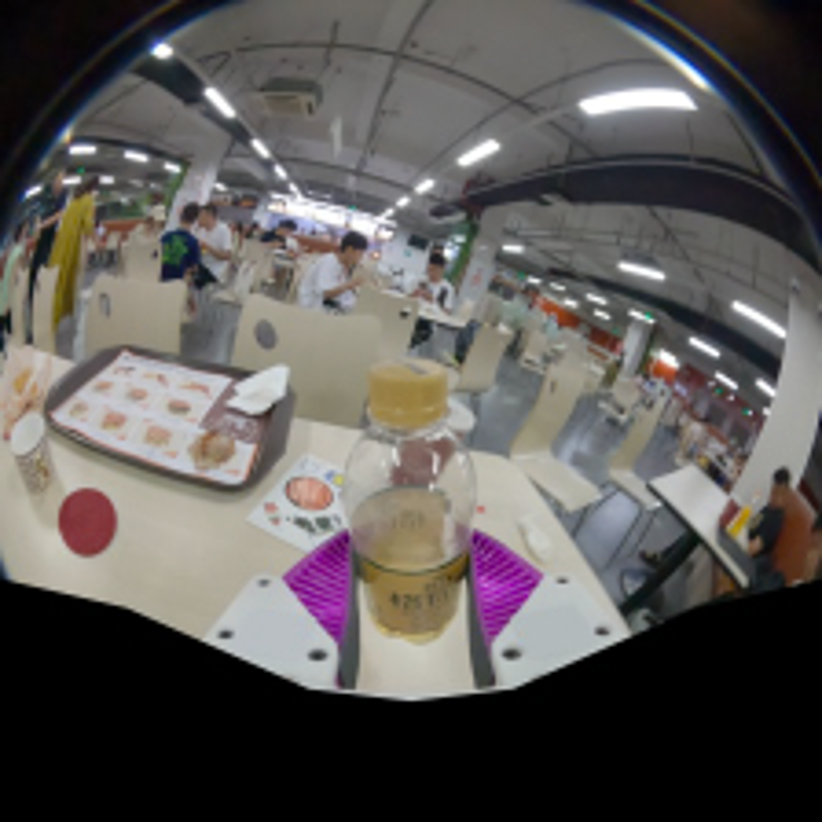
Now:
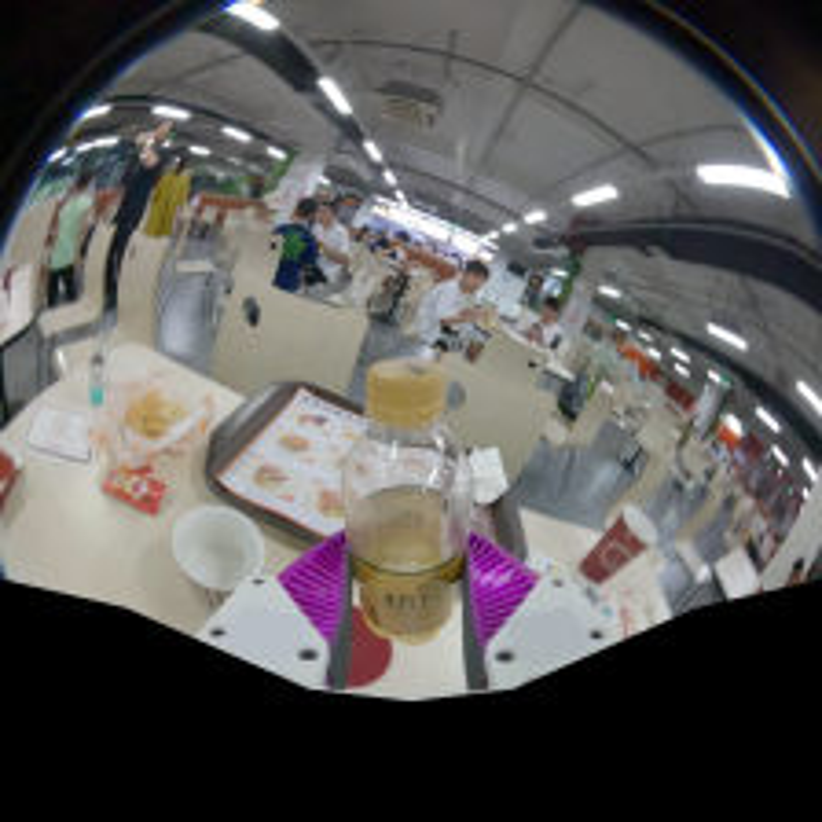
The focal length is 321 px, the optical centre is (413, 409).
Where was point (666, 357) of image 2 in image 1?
[583, 304]
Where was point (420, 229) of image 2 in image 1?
[317, 218]
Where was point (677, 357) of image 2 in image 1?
[594, 302]
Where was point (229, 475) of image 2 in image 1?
[56, 413]
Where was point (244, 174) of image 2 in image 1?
[145, 194]
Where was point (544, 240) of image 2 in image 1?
[441, 209]
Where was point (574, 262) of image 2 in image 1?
[471, 224]
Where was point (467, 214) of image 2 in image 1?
[362, 196]
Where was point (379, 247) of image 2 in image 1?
[272, 241]
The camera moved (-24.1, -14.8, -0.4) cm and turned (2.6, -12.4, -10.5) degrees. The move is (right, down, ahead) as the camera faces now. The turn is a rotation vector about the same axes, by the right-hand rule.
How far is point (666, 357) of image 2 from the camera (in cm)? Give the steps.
Same point in image 1: (583, 304)
Lens distortion: too large to triangulate
Depth by eye ≈ 597.8 cm
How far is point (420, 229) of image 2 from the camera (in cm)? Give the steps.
Same point in image 1: (317, 218)
Lens distortion: too large to triangulate
Depth by eye ≈ 648.5 cm
